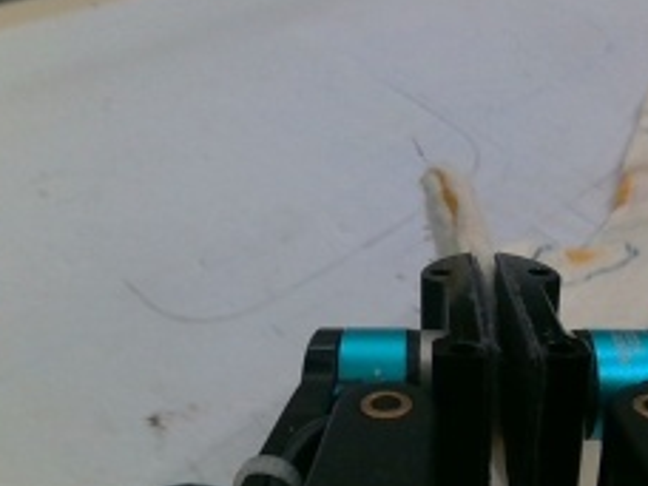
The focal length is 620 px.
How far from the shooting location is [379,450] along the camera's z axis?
2.44 inches

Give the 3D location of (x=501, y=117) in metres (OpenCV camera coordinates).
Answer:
(0.078, -0.055, 0.265)

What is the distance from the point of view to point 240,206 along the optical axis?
230 millimetres

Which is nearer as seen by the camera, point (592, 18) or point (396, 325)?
point (396, 325)

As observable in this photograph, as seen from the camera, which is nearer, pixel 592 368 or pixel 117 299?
pixel 592 368

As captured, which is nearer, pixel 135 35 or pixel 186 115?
pixel 186 115

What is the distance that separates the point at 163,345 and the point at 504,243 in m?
0.115

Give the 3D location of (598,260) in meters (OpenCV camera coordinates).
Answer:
(0.093, 0.006, 0.197)

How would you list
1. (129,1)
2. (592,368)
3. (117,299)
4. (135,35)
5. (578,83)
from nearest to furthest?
1. (592,368)
2. (117,299)
3. (578,83)
4. (135,35)
5. (129,1)

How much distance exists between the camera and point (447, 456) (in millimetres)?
79

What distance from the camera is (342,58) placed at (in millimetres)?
306

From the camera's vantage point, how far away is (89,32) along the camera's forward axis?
12.99 inches

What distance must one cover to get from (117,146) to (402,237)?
0.398ft

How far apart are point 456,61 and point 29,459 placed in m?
0.244

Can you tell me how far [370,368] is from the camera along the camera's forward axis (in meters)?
0.083

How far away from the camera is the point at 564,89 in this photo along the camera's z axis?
0.926 ft

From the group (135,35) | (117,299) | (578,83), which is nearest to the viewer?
(117,299)

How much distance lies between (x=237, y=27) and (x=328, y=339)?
0.277 metres

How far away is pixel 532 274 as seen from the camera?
0.096 m

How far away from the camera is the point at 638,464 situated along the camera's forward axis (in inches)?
2.27

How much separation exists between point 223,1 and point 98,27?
0.214 ft

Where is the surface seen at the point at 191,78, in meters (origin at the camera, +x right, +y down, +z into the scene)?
(-0.058, -0.074, 0.295)
